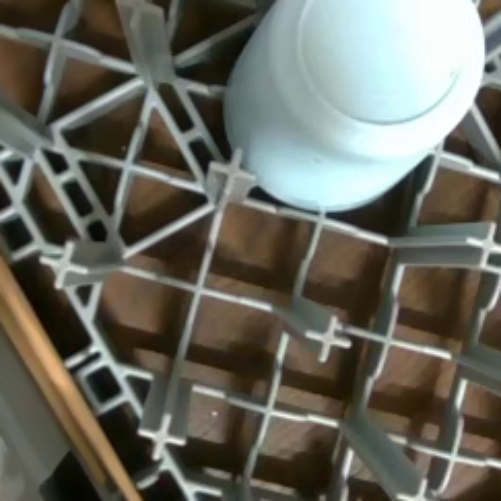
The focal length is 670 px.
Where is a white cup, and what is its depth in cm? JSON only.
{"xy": [357, 75], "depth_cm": 17.0}
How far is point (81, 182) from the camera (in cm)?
25.5
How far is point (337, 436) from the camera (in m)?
0.28
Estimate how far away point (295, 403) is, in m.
0.28
